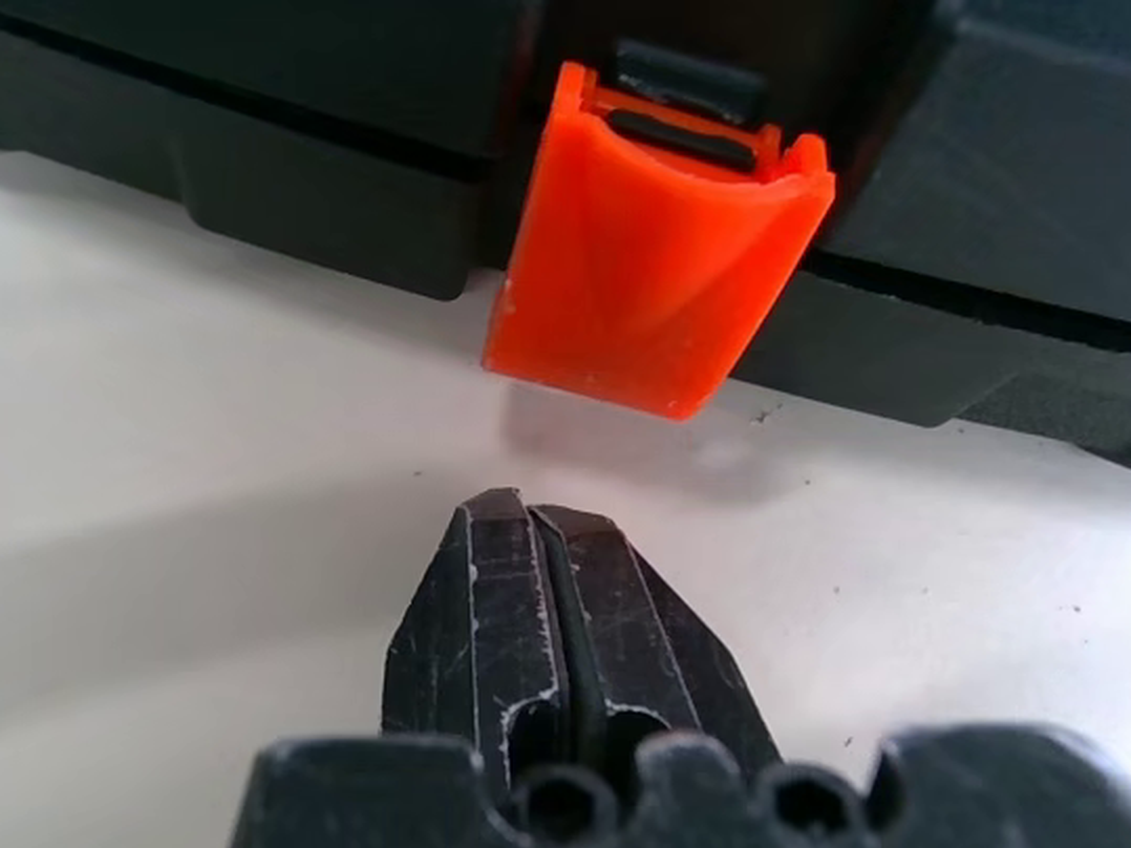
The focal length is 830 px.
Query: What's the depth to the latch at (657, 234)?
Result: 7.7 centimetres
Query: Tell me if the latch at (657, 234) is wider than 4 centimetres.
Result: no
